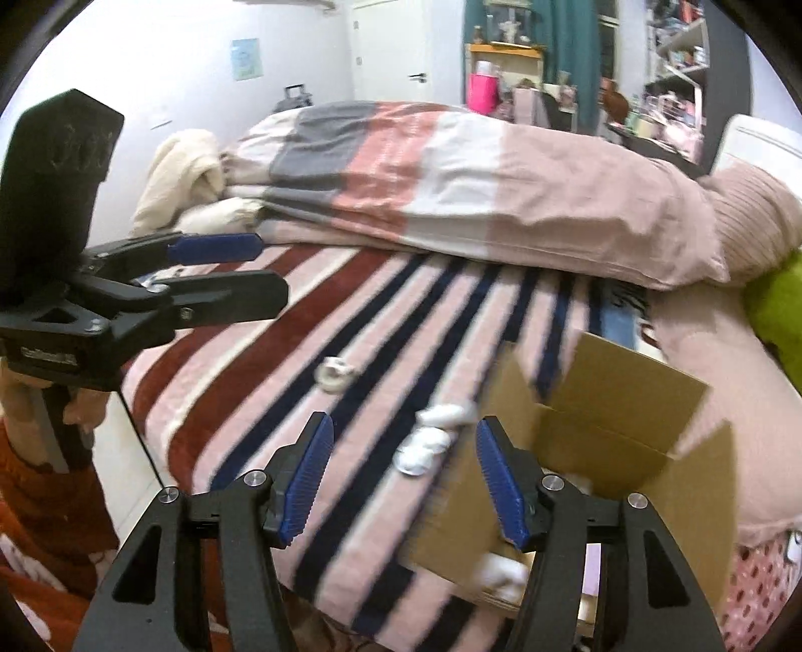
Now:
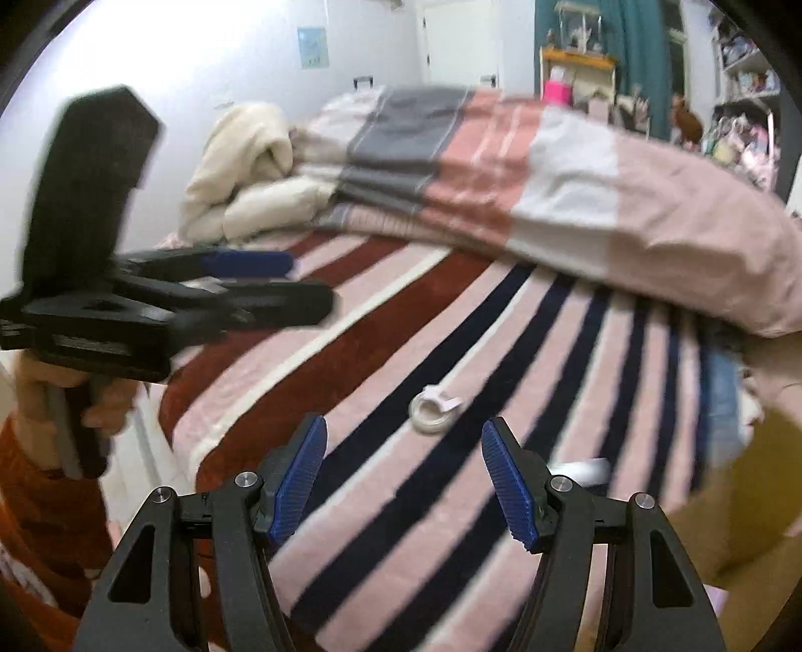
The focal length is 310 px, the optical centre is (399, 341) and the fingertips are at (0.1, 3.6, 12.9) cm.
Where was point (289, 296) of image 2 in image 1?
[234, 289]
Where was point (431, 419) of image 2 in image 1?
[330, 381]
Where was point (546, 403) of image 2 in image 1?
[426, 364]
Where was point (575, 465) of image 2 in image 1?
[447, 408]
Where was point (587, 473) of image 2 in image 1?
[457, 414]
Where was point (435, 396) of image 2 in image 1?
[334, 364]
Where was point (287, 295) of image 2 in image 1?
[232, 288]
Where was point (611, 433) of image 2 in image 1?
[485, 384]
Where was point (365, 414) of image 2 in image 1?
[286, 384]
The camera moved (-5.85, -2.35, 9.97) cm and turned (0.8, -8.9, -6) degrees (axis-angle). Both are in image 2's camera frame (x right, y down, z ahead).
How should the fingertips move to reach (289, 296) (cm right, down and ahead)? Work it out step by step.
Match in image 1: (234, 289)
Lens distortion: too large to triangulate
Depth by eye ≈ 11.0 cm
Right of the camera ≈ -4.1 cm
Down from the camera ≈ -1.7 cm
Offset = (right, down, depth) - fingertips = (-4.1, -1.7, 11.0) - (0.1, 3.6, 12.9) = (-4.2, -5.3, -1.9) cm
Between the fingers? no
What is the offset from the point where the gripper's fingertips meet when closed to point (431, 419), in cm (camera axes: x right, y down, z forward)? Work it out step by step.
Match in image 1: (330, 381)
Lens distortion: small
Corrected for the turn = (330, 381) rotated by (-0.8, 8.9, 6) degrees = (375, 380)
Shift in x = 375 - 431 = -56 px
Pixels from centre = 375 - 399 = -24 px
Depth = (focal length · move right - pixels from centre · move ahead) / shift = (310 · (-5.85) - (-24) · 9.97) / (-56) = (-1813.5 - (-239.28)) / (-56) = -1574.22 / (-56) = 28.1 cm
Right of the camera ≈ 3.0 cm
Down from the camera ≈ 7.2 cm
Offset = (right, down, depth) - fingertips = (3.0, 7.2, 28.1) - (0.1, 3.6, 12.9) = (2.9, 3.6, 15.2) cm
Between the fingers? no
